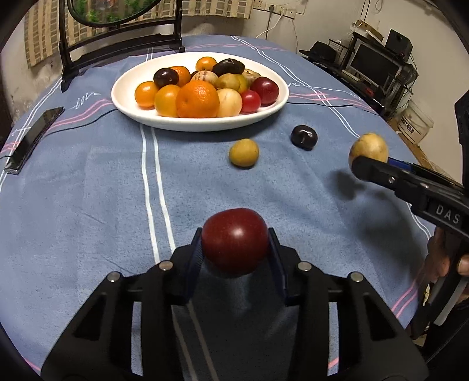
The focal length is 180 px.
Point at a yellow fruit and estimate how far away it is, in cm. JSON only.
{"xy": [245, 151], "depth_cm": 15.6}
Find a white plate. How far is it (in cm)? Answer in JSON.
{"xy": [124, 88], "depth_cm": 19.8}
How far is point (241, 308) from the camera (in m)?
0.100
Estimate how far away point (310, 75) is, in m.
0.365
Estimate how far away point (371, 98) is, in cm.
70.3
